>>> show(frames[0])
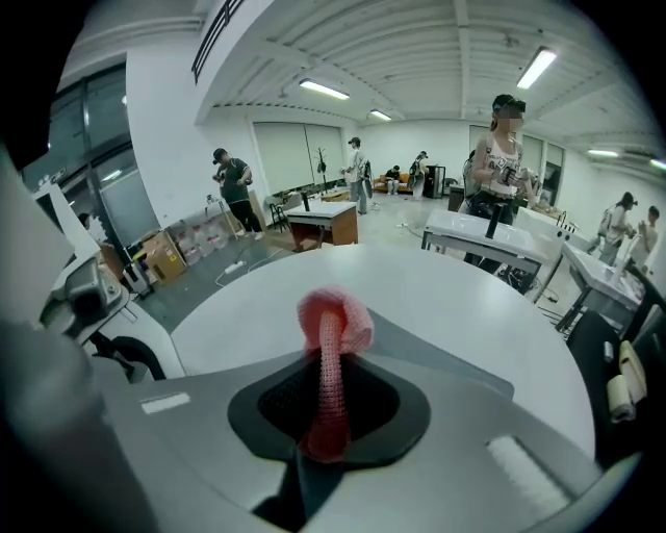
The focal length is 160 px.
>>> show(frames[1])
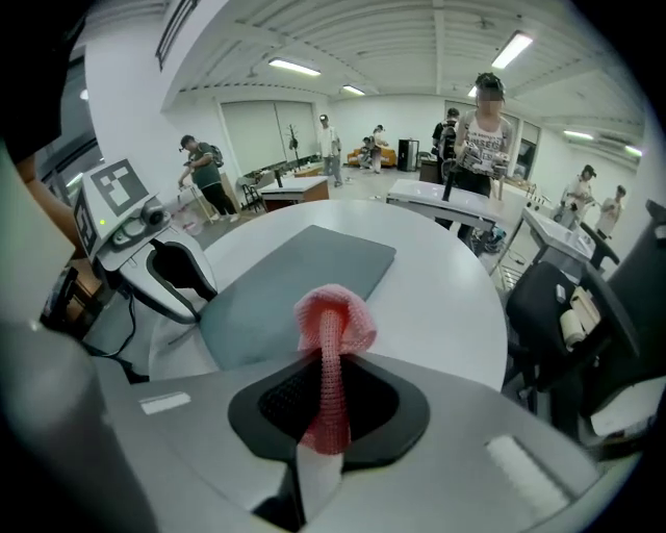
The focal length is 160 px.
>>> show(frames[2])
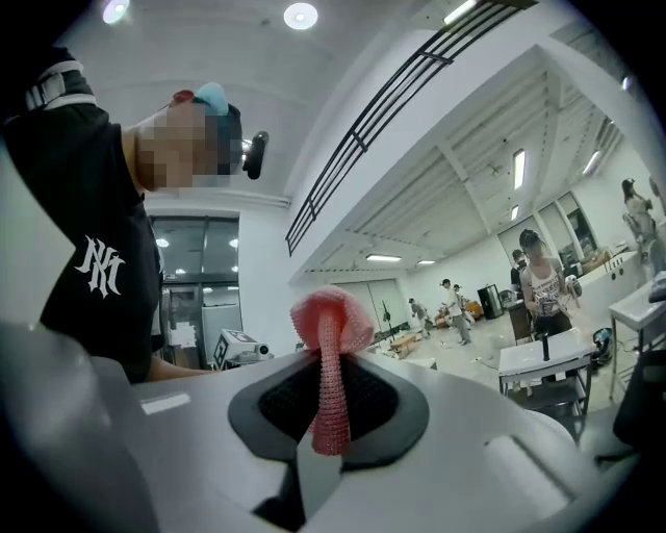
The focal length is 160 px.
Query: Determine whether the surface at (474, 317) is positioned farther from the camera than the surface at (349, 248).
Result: yes
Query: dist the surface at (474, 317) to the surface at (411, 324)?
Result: 2.42 m
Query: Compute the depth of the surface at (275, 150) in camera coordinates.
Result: 3.16 m
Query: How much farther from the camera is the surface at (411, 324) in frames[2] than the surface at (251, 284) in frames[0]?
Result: 5.62 m
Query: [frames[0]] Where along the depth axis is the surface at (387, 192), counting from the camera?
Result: 5.31 m
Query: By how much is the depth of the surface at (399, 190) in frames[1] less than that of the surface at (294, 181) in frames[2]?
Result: 3.06 m
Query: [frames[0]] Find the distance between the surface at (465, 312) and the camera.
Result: 0.14 m
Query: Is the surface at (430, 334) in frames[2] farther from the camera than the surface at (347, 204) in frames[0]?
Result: yes
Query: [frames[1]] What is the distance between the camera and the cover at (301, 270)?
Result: 0.19 m
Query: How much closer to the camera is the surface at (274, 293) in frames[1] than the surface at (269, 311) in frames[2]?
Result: 3.25 m
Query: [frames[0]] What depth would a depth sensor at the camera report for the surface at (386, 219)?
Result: 3.34 m
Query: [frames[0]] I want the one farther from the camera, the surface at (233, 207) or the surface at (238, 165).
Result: the surface at (233, 207)
